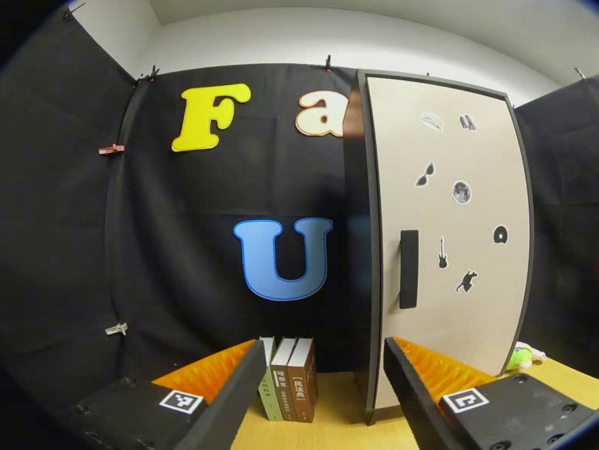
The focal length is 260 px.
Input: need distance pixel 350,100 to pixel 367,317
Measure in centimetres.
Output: 53.9 centimeters.
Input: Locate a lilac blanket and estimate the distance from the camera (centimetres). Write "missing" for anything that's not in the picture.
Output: missing
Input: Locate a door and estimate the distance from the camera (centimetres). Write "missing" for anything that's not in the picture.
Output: 451,236, 38.1 centimeters
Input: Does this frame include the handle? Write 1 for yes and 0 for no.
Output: 1
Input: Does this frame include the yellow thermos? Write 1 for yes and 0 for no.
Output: 0
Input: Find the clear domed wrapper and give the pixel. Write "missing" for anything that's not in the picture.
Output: missing
